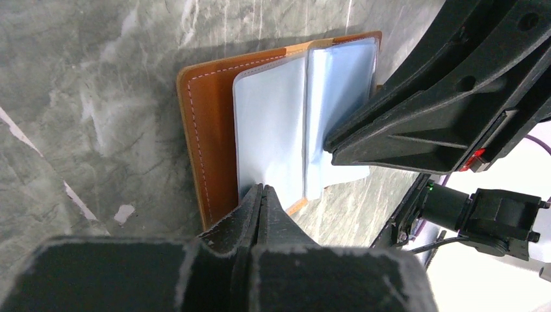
How far from the camera would you say the spot at <251, 50> is? Answer in a sentence.
In this image, the depth of the spot at <251, 50> is roughly 12.6 centimetres.
How far from the camera would you say the spot at <390, 79> is? Answer in a sentence.
In this image, the depth of the spot at <390, 79> is roughly 17.2 centimetres.
How far from the camera would you say the spot at <254, 88> is? Answer in a sentence.
In this image, the depth of the spot at <254, 88> is roughly 12.6 centimetres.
How far from the camera would you say the spot at <394, 127> is? Answer in a sentence.
In this image, the depth of the spot at <394, 127> is roughly 16.3 centimetres.
How far from the camera would you say the spot at <449, 152> is? Answer in a sentence.
In this image, the depth of the spot at <449, 152> is roughly 17.9 centimetres.
How far from the camera would you say the spot at <314, 108> is? Answer in a sentence.
In this image, the depth of the spot at <314, 108> is roughly 16.3 centimetres.
Where along the depth axis is the spot at <153, 154>, counting from the camera? Answer in a sentence.
The distance between the lens and the spot at <153, 154> is 10.6 centimetres.
